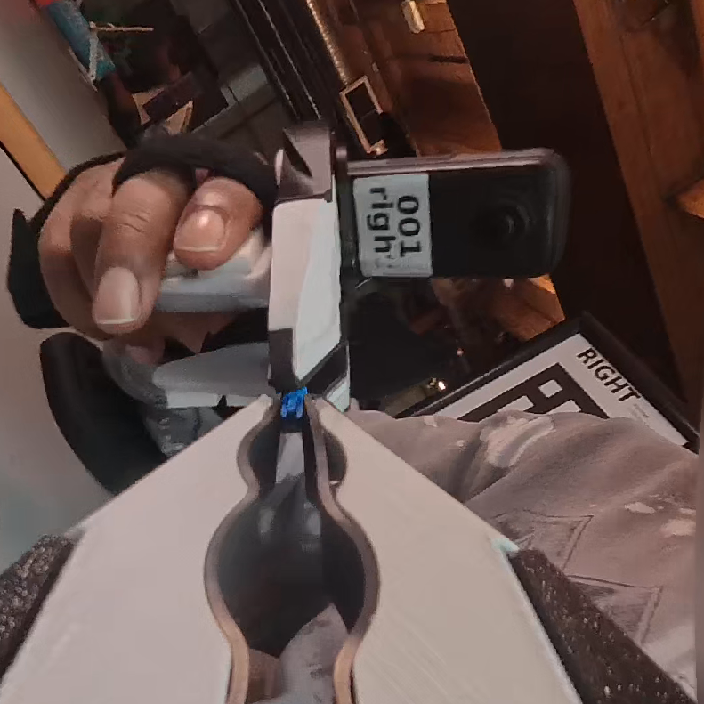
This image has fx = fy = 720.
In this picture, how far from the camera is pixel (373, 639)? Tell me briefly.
The camera is separated from pixel (373, 639) by 3.0 in.
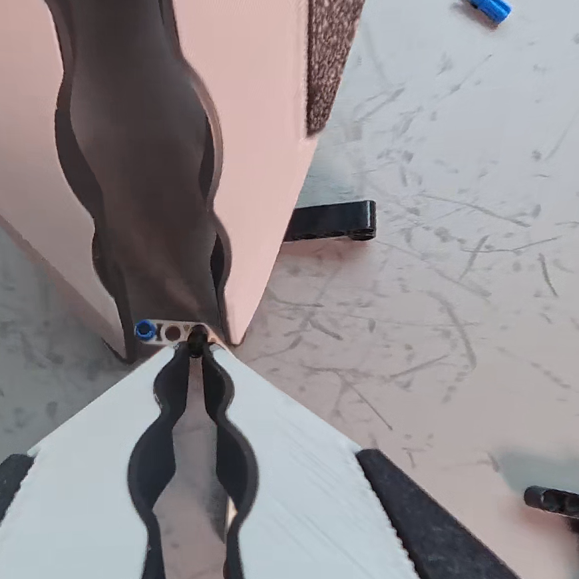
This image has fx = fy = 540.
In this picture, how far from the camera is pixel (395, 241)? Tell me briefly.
The camera is separated from pixel (395, 241) by 7.3 in.
